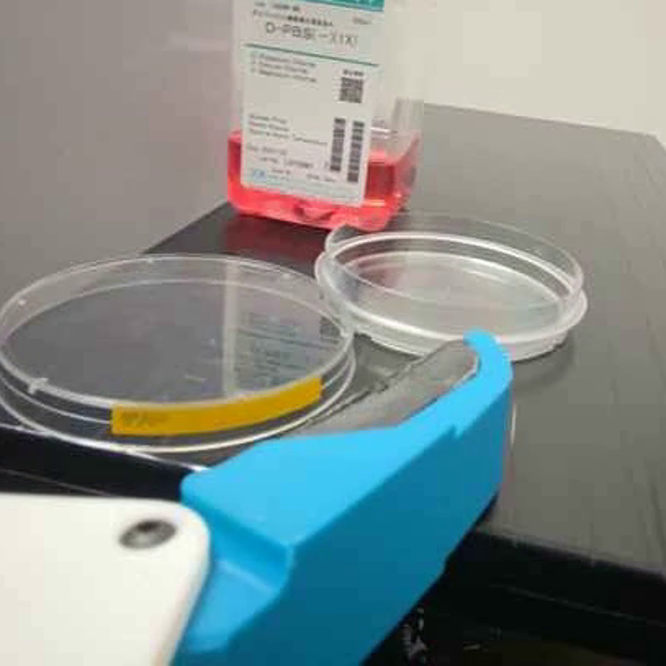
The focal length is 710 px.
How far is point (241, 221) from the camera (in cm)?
30.8
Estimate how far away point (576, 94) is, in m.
1.009
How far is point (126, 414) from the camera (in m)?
0.159
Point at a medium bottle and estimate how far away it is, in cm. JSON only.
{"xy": [333, 4], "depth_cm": 27.4}
